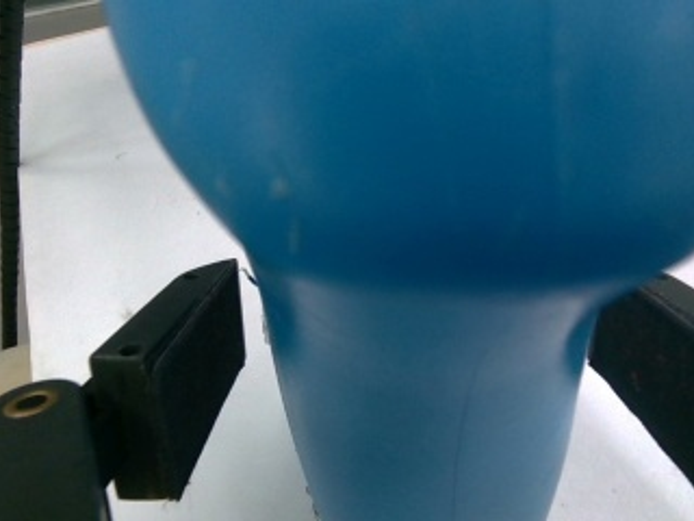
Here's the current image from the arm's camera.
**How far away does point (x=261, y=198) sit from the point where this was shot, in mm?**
61 mm

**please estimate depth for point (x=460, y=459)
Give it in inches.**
3.1 in

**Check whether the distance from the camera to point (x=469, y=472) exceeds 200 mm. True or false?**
false

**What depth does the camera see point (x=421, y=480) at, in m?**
0.080 m

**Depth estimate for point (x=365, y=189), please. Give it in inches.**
2.2 in

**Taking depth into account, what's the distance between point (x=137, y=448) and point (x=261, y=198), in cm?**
3.9 cm

